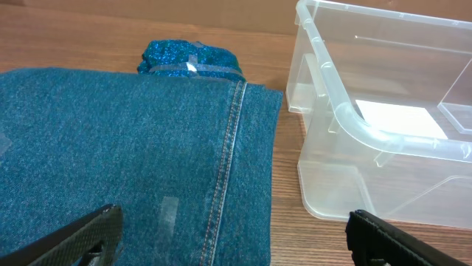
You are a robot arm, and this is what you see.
In the image from the wrist camera, what shift lines the gripper up on the container at x=399, y=142?
Right: 0.100 m, up: 0.004 m.
Along the gripper's pointing direction, would the container at x=399, y=142 lie beyond a 0.095 m advance?
No.
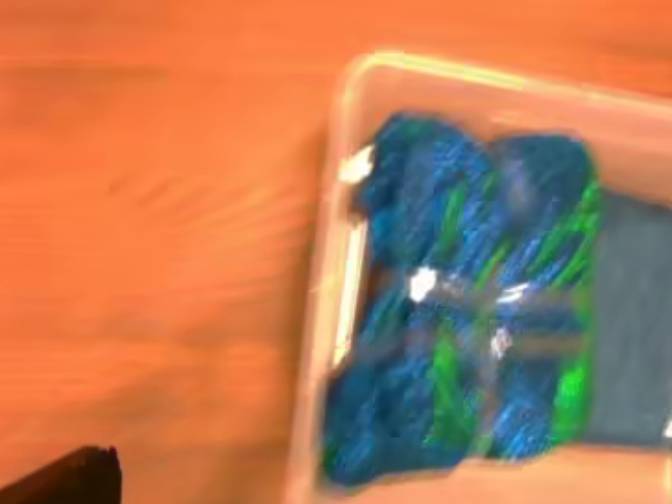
Along the gripper's pointing direction, would the container at x=624, y=106 lie beyond a 0.2 m advance?
Yes.
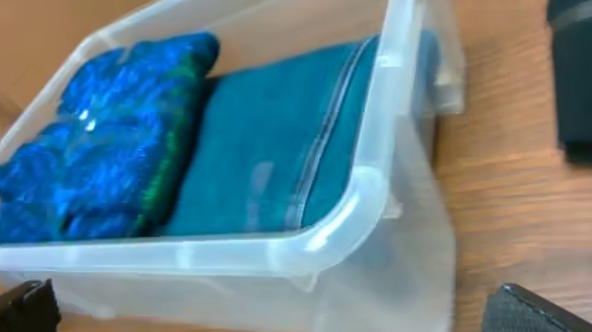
Along the gripper's pointing direction, would the container at x=175, y=257 lie beyond a 0.2 m advance?
No.
